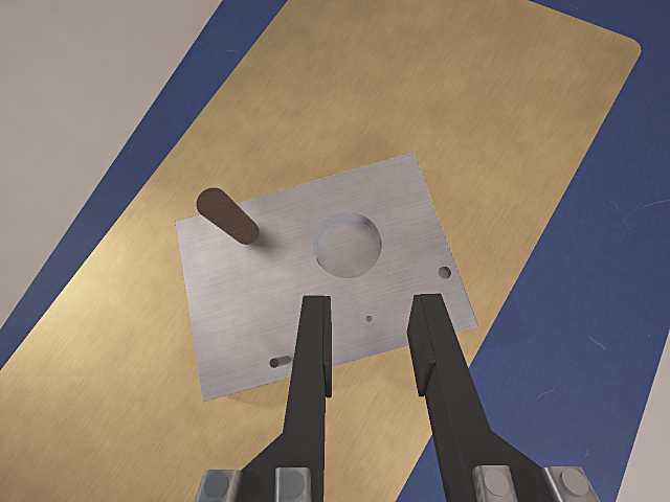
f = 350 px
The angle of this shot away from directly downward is 15°.
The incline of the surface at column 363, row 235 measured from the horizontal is 0°.
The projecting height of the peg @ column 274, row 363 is 3.5 cm.
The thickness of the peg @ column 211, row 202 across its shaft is 2.0 cm.
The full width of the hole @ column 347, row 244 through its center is 5.4 cm.
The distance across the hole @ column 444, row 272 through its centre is 0.9 cm.
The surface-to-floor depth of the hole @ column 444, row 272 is 0.9 cm.
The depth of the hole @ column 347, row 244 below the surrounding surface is 2.0 cm.
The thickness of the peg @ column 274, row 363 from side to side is 0.6 cm.
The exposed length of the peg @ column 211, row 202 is 6.5 cm.
